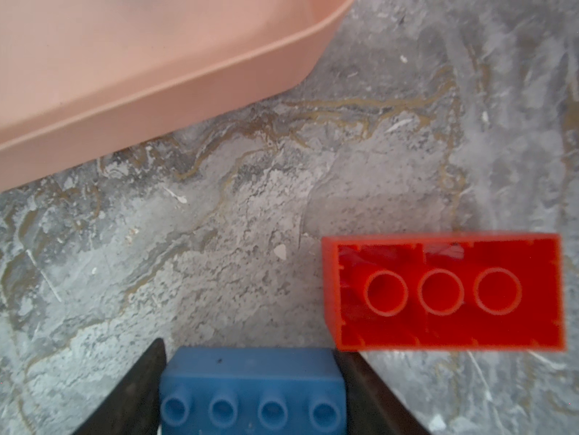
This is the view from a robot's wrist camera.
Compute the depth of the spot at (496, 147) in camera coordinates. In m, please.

0.107 meters.

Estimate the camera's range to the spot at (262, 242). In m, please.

0.100 meters.

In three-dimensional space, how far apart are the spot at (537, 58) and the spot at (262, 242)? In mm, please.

123 millimeters.

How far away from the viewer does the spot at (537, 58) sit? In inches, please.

4.2 inches.

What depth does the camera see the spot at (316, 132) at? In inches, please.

4.0 inches.

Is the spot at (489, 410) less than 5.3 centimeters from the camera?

Nope.

